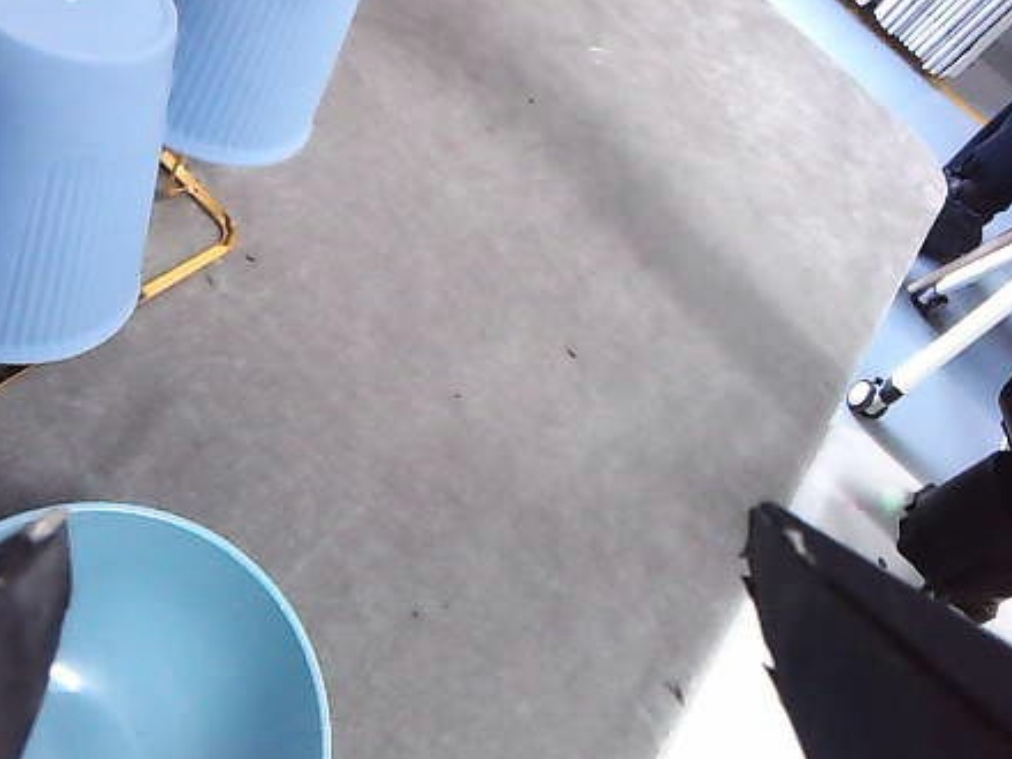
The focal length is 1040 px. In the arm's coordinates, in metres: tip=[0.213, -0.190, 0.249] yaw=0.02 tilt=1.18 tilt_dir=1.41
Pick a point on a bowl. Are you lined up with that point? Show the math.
Bowl: pixel (155, 681)
Spot straight below the gripper: below the image
Offset right in the image ≈ 0.006 m
Offset up in the image ≈ 0.072 m
Image right, in the arm's axes = (cos(yaw), sin(yaw)) = (cos(0.02), sin(0.02)) = (1.000, 0.020)
Image up, in the arm's axes = (-sin(yaw), cos(yaw)) = (-0.020, 1.000)
Move = offset right × image right + offset up × image up = 0.006 × (1.000, 0.020) + 0.072 × (-0.020, 1.000) = (0.005, 0.072) m
New position = tip + move = (0.213, -0.190) + (0.005, 0.072) = (0.218, -0.118) m
Length of the move = √(0.005² + 0.072²) = 0.072 m
Lined up (within 0.02 m)? 0.072 ≥ 0.02, so no
